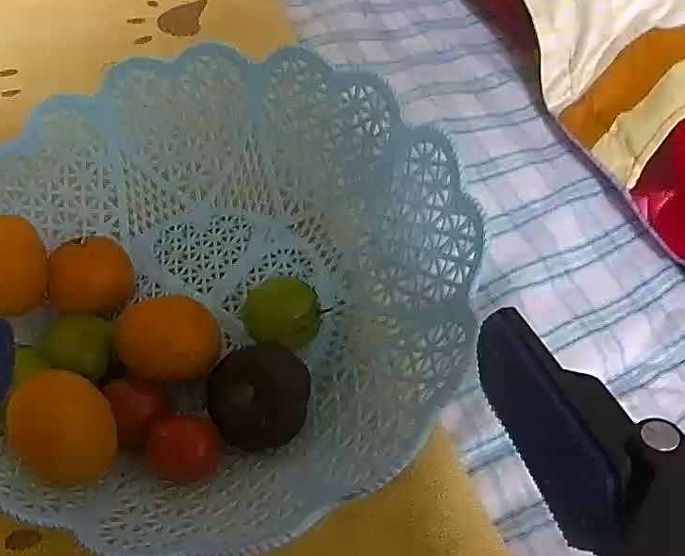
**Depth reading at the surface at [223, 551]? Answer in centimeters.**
14.4

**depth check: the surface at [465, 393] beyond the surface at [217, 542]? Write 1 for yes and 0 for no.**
1

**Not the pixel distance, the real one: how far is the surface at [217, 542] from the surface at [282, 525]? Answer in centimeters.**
1.9

